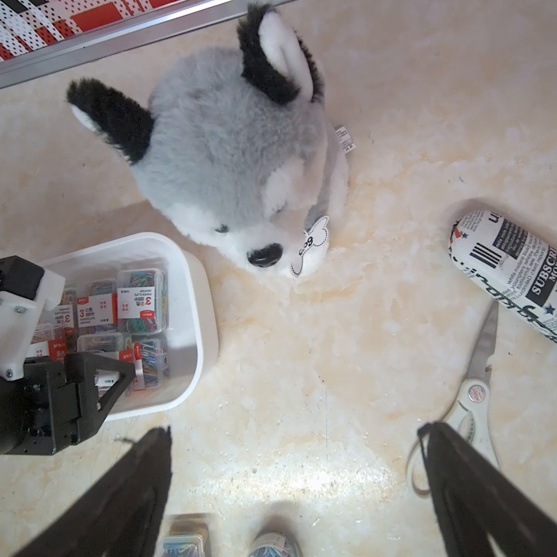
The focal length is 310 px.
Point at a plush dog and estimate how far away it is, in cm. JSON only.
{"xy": [231, 152], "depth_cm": 14.5}
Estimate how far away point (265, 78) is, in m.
0.140
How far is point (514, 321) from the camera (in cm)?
31.0
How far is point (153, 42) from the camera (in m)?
0.418
